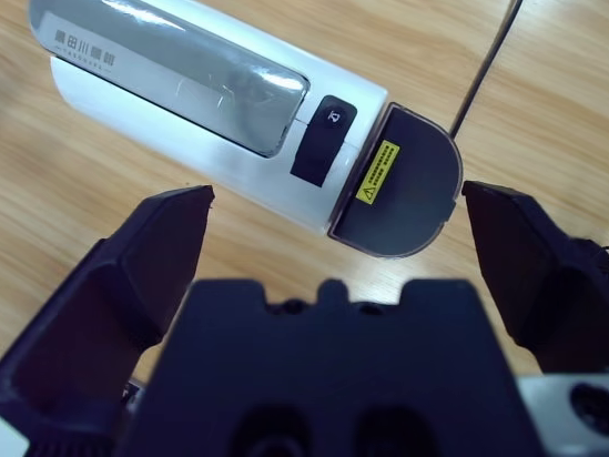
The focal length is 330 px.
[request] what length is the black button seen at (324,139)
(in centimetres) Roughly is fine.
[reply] Roughly 5 cm.
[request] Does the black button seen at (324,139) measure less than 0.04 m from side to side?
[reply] Yes.
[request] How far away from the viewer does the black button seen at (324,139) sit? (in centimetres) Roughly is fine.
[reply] 18 cm or so.
